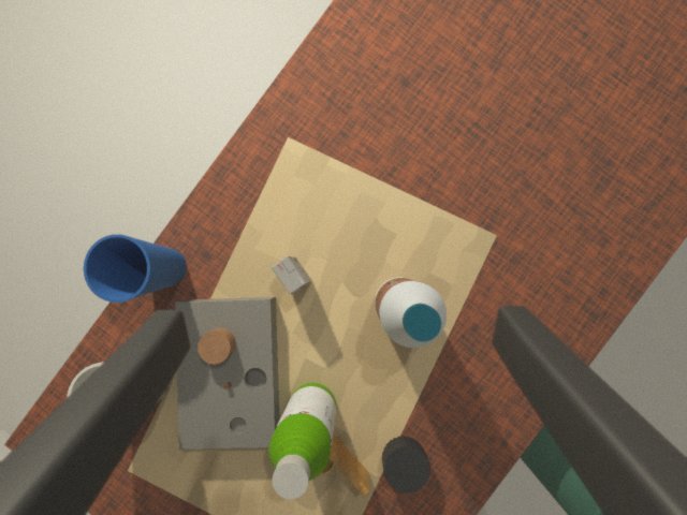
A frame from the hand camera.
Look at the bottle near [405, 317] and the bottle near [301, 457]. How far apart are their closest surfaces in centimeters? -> 11
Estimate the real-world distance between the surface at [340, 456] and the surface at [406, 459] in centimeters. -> 8
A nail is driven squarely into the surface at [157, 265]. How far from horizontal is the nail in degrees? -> 6
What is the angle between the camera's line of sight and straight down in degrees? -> 2
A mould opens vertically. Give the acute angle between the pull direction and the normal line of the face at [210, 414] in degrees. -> 0
